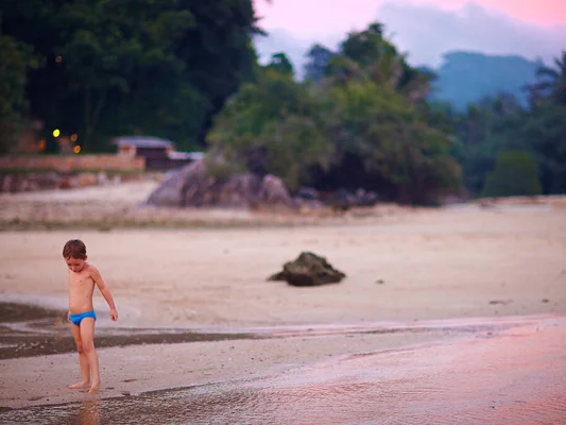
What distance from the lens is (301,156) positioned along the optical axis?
1142 inches

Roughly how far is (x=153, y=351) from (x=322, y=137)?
2258 centimetres

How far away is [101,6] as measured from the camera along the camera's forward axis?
54.2m

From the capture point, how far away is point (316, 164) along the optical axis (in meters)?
29.7

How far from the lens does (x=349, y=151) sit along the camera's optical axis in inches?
1225

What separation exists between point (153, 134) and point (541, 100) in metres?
27.9

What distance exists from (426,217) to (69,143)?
125 ft

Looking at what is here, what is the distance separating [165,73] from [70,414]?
187 feet

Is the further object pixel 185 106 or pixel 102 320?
pixel 185 106

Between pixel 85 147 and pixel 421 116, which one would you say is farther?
pixel 85 147

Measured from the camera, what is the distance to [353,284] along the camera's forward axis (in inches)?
461

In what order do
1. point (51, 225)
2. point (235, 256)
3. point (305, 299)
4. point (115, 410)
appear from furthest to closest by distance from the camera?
point (51, 225) > point (235, 256) > point (305, 299) > point (115, 410)

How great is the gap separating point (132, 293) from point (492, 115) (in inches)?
2565

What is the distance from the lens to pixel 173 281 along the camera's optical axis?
482 inches

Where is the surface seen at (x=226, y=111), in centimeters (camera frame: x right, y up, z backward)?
(-205, 369, -3149)

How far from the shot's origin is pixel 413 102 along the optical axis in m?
49.1

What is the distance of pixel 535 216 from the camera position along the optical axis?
2572cm

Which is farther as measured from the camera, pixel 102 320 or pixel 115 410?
pixel 102 320

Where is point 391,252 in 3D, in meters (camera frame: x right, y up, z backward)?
(1.95, -0.72, -15.50)

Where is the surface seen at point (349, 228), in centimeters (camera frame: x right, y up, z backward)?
(172, -42, -2216)

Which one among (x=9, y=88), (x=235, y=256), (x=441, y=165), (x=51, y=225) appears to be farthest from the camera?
(x=9, y=88)

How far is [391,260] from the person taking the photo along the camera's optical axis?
1416 centimetres

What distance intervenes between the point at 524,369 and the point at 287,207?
21.1m
